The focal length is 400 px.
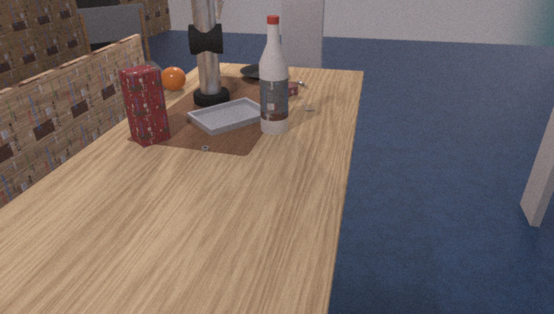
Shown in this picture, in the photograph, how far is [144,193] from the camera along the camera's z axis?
2.804ft

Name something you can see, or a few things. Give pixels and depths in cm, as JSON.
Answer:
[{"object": "tray", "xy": [226, 116], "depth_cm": 120.0}, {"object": "bottle", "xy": [274, 82], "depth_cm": 102.2}, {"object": "box", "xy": [145, 104], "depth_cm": 99.2}]

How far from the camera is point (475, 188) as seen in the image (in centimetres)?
226.4

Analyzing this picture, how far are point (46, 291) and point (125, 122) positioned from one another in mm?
641

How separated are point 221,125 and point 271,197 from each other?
1.138ft

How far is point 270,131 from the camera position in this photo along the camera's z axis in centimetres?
109.1

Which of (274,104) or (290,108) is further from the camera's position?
(290,108)

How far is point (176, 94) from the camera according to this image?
1.373 meters

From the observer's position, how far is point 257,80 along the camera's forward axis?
58.65 inches

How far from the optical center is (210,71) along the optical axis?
4.039ft

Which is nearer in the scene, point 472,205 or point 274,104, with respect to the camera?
point 274,104

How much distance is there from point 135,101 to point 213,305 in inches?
22.45

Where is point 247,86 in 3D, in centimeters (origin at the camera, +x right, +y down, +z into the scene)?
(-10.3, -24.9, 143.4)

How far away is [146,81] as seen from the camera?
0.972 metres

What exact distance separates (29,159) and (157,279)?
83.0 cm

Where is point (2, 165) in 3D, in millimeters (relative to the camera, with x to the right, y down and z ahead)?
(-773, 25, 1136)

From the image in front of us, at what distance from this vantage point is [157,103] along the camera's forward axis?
39.88 inches

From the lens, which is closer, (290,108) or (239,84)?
(290,108)
